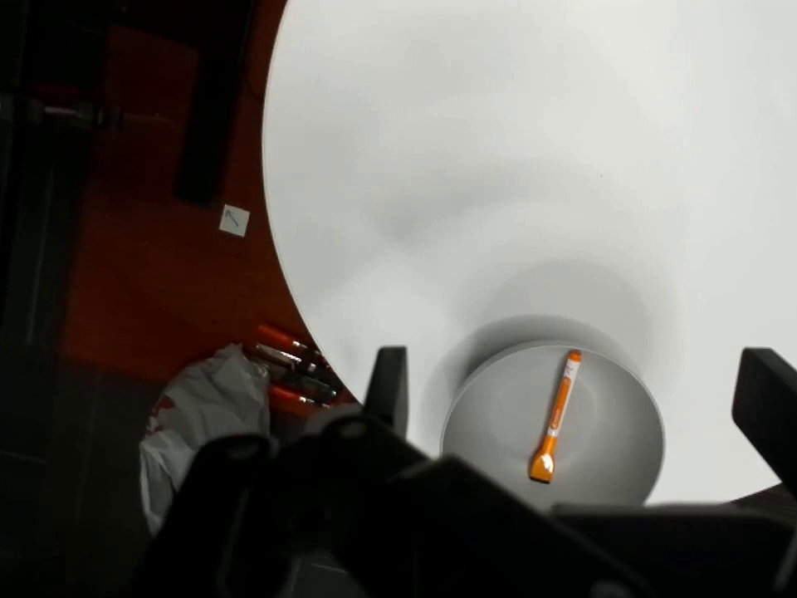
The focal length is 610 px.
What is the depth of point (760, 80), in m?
0.463
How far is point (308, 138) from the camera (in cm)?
45.6
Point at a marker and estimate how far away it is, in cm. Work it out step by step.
Position in the image: (559, 407)
Opposite edges: (539, 481), (571, 351)
Size in pixels = sqrt((571 - 539)**2 + (481 - 351)**2) = 134 px
Actual size ~ 11.2 cm
Distance from the camera = focal length * actual size / size in pixels = 610 * 11.2 / 134 = 51.0 cm
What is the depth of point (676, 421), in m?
0.532
